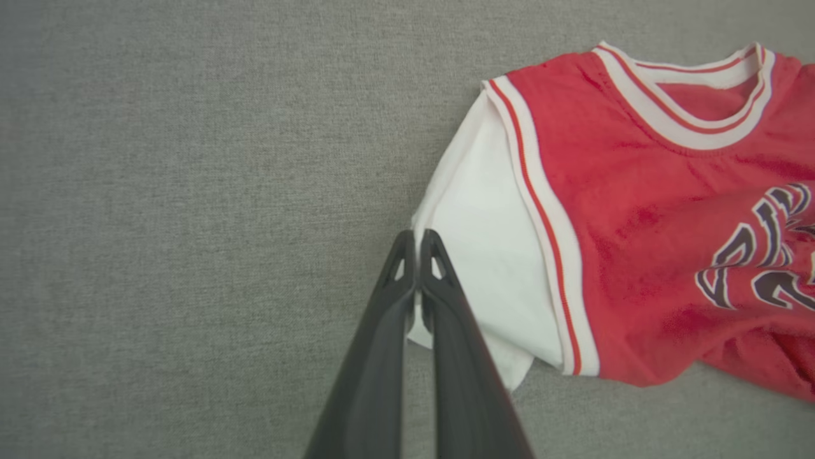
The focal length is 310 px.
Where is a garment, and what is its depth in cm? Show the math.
Location: (618, 208)
Edge pixels: (613, 379), (616, 48)
Span in pixels = sqrt((616 - 613)**2 + (379 - 48)**2) = 331 px
Actual span ~ 19.5 cm
Distance = focal length * actual span / span in pixels = 310 * 19.5 / 331 = 18.3 cm
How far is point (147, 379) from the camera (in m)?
0.130
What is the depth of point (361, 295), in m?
0.148
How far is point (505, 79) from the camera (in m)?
0.177
